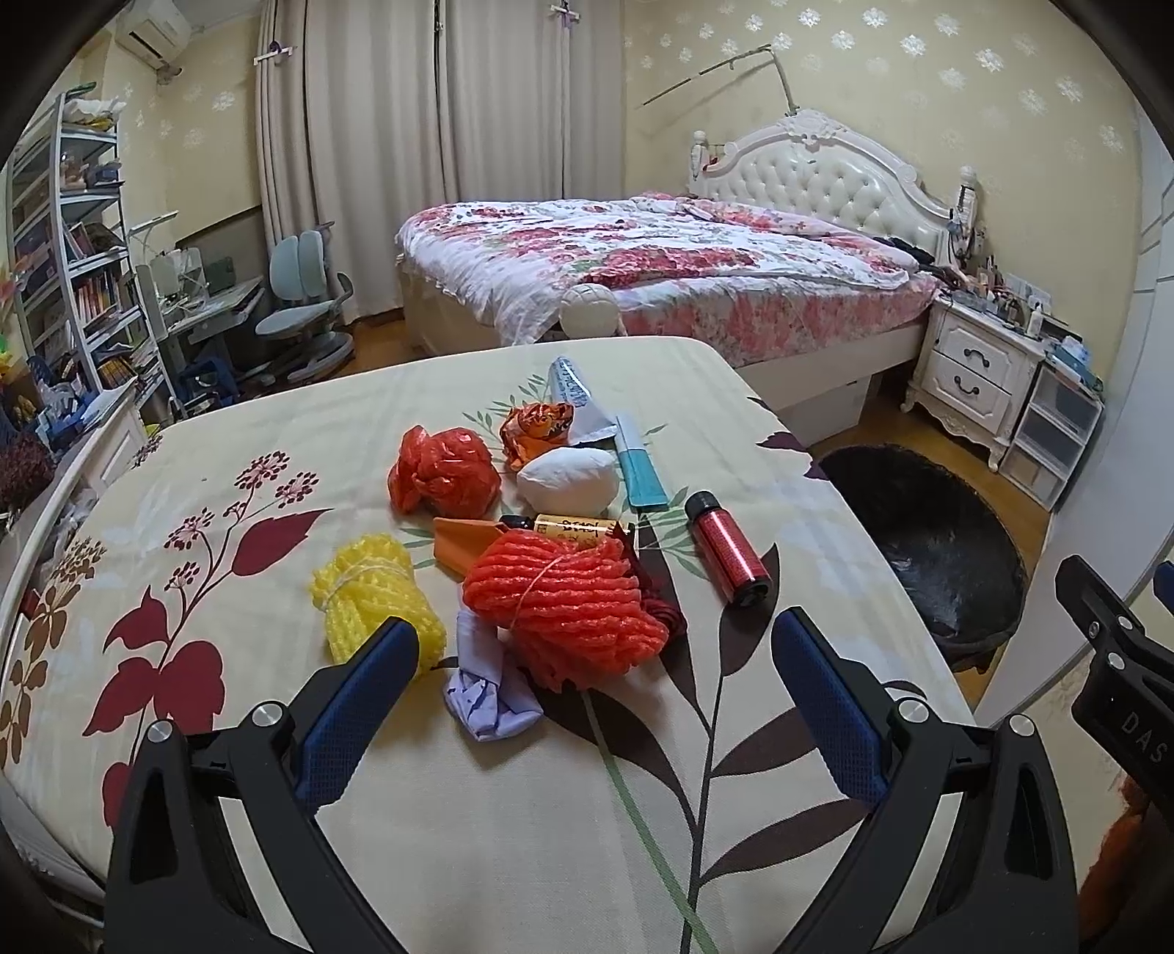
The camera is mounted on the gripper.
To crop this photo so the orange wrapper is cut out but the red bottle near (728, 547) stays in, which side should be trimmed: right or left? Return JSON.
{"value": "left"}
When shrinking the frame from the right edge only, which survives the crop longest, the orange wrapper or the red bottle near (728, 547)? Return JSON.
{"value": "the orange wrapper"}
